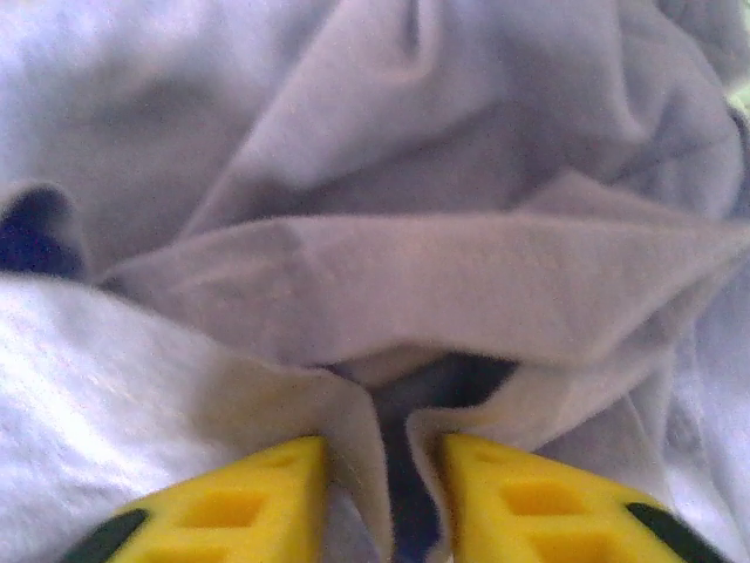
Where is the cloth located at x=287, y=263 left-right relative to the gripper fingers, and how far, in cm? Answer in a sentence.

To line the gripper up with the cloth, it needs to move 1.9 centimeters to the left.

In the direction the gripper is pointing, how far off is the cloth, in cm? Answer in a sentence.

The approach depth from the fingertips to the cloth is about 1.5 centimeters.

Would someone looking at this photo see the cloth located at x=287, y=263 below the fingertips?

No.

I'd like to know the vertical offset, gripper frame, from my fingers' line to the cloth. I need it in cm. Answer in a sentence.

In the wrist camera image, the vertical offset of the cloth from the gripper's pointing line is 3.6 centimeters up.

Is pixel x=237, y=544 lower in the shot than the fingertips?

Yes.

